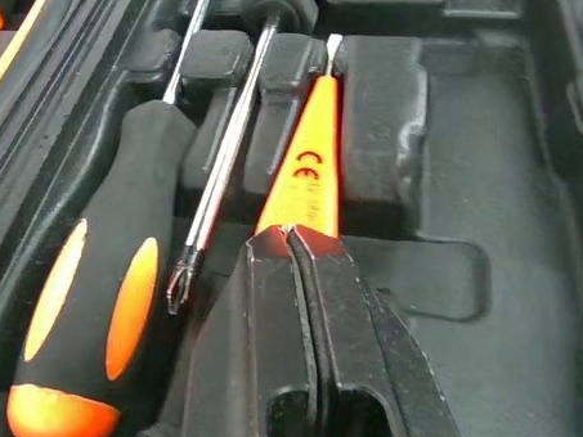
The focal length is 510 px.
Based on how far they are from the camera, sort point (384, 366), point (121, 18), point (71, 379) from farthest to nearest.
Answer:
point (121, 18) → point (71, 379) → point (384, 366)

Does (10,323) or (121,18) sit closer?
(10,323)

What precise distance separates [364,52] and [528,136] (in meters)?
0.05

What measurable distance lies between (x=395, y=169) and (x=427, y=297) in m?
0.03

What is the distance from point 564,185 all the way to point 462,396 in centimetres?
5.7

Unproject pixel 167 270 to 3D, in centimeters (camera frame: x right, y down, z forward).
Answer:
(-2.7, 1.1, 10.8)

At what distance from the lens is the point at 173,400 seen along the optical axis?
104 millimetres

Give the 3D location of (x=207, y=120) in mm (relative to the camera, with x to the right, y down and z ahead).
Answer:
(-21, -24, 126)

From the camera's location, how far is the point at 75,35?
0.13 meters

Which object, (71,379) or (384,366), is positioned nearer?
(384,366)

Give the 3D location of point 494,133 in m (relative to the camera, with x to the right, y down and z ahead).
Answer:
(0.052, -0.022, 0.135)

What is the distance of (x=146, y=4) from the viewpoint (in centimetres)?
14.8

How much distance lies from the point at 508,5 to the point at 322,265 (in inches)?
4.02

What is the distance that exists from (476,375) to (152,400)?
0.07 metres

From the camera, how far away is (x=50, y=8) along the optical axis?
0.14 metres

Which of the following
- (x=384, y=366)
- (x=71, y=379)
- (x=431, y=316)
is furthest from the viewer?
(x=431, y=316)

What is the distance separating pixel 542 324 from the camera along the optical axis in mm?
109

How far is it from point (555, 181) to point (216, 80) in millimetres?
86

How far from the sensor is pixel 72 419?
88 mm

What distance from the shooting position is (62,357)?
0.296 feet

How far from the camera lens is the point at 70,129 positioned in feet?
0.39

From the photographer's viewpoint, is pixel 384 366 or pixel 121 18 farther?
pixel 121 18

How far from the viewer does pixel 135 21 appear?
0.14 metres
